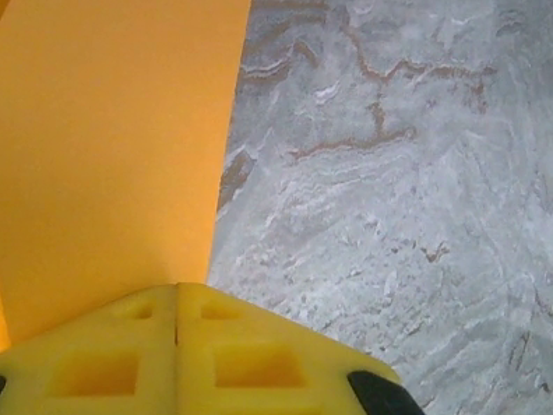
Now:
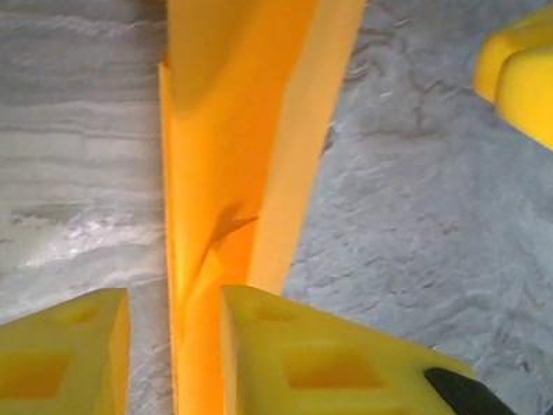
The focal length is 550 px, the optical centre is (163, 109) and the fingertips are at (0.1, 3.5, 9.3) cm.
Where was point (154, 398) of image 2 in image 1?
out of view
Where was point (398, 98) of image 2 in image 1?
[345, 95]
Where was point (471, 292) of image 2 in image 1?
[472, 323]
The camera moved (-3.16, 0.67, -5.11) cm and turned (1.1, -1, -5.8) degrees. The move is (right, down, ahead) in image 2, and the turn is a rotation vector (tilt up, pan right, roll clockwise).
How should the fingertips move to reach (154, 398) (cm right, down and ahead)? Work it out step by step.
Same point in image 1: out of view, so can't triangulate
Depth ≈ 13.0 cm
Right of the camera = (x - centre x) × depth / focal length = (154 - 163) × 13.0 / 550 = -0.2 cm
Down from the camera = (y - centre y) × depth / focal length = (398 - 109) × 13.0 / 550 = 6.8 cm
Offset = (right, down, depth) - fingertips = (-0.2, 6.8, 13.0) - (0.1, 3.5, 9.3) = (-0.3, 3.3, 3.7) cm
Between the fingers? no
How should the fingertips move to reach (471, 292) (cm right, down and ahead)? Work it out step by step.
Same point in image 1: (472, 323)
Lens distortion: small
Corrected for the turn = (472, 323) rotated by (-1.1, 1, 5.8) degrees = (463, 369)
Disparity in y = 369 - 292 = 77 px
Pixels from centre = 369 - 109 = 260 px
Depth = (focal length × move down - pixels from centre × move ahead) / disparity = (550 × 0.67 - 260 × (-5.11)) / 77 = (368.5 - (-1328.6)) / 77 = 1697.1 / 77 = 22.0 cm
Right of the camera = (x - centre x) × depth / focal length = (471 - 163) × 22.0 / 550 = 12.3 cm
Down from the camera = (y - centre y) × depth / focal length = (292 - 109) × 22.0 / 550 = 7.3 cm
Offset = (right, down, depth) - fingertips = (12.3, 7.3, 22.0) - (0.1, 3.5, 9.3) = (12.2, 3.8, 12.7) cm
Between the fingers? no
